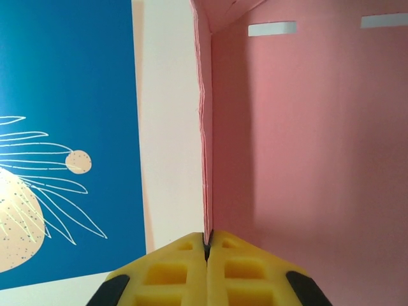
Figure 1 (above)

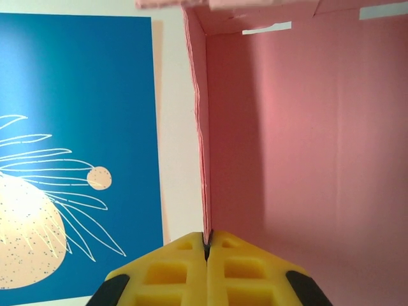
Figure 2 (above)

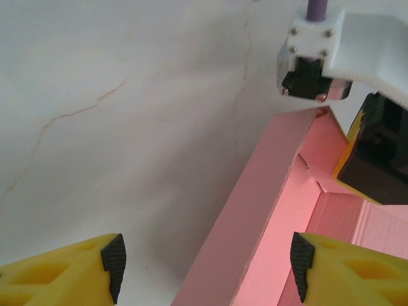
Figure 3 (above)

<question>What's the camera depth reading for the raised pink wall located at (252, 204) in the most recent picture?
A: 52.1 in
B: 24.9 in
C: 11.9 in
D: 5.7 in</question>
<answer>D</answer>
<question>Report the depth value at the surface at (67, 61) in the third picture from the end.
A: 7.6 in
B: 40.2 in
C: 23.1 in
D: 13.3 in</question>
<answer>D</answer>
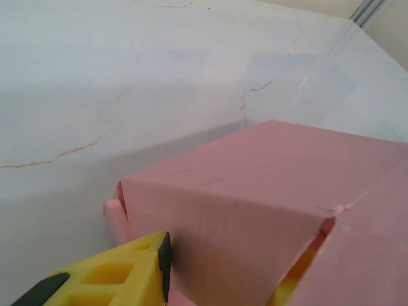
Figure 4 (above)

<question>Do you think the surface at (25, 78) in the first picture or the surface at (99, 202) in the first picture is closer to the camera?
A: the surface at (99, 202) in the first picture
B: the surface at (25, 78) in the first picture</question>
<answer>B</answer>
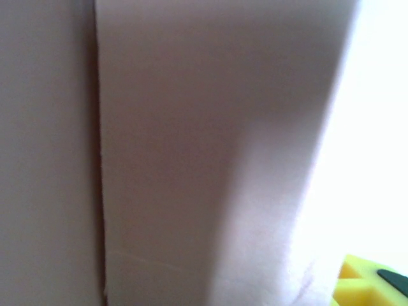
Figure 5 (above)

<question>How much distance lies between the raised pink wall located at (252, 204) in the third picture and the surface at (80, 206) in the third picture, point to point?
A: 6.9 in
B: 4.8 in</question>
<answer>B</answer>
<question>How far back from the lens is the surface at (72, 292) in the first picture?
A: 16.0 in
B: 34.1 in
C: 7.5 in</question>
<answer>A</answer>
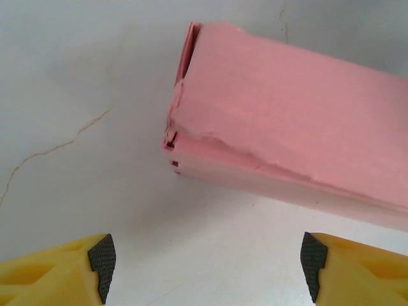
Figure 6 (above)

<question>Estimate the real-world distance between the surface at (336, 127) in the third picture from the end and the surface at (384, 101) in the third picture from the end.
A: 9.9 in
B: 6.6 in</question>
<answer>B</answer>
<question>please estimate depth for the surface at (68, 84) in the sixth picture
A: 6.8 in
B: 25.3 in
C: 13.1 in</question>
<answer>A</answer>
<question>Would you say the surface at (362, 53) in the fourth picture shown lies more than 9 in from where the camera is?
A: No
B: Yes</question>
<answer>B</answer>
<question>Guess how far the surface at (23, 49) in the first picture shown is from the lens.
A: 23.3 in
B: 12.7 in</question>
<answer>B</answer>
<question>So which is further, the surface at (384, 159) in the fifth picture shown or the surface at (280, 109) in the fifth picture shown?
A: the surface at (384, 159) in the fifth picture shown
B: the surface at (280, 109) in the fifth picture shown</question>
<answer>A</answer>
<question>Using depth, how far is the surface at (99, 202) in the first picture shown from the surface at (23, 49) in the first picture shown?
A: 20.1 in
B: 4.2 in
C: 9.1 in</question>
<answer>C</answer>
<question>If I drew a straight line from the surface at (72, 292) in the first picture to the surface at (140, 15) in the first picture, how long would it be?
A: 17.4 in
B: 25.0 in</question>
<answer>A</answer>
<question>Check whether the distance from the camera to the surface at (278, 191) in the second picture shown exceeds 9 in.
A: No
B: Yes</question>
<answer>A</answer>
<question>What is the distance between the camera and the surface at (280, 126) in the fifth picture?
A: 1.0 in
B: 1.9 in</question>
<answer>B</answer>
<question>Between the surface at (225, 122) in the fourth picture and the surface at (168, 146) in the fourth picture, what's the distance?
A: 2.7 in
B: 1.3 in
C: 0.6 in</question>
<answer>A</answer>
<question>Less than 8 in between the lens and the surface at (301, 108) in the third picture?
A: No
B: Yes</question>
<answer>A</answer>
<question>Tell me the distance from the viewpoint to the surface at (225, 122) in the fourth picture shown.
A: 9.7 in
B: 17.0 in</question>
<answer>A</answer>
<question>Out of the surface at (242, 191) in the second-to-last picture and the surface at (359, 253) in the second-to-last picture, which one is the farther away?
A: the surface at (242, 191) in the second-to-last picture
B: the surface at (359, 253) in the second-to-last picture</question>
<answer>B</answer>
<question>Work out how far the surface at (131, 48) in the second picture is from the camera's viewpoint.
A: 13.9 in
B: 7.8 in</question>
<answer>A</answer>
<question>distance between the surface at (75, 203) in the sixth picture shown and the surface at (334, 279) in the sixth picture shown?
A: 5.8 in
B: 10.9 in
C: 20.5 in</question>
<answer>A</answer>
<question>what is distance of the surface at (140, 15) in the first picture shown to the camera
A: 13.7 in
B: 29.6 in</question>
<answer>A</answer>
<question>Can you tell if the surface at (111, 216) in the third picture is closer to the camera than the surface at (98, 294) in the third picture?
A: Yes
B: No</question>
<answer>B</answer>
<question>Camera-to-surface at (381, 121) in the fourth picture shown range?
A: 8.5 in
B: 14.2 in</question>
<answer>B</answer>
